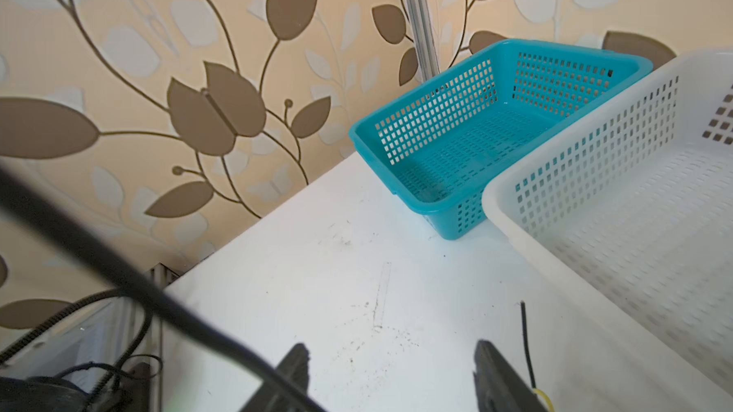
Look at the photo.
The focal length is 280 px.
Figure out whether the white basket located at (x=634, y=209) lies left or right of the hand.
a) right
b) left
a) right
Going 10cm along the direction the fingers point: short of the white basket still?
a) No
b) Yes
b) Yes
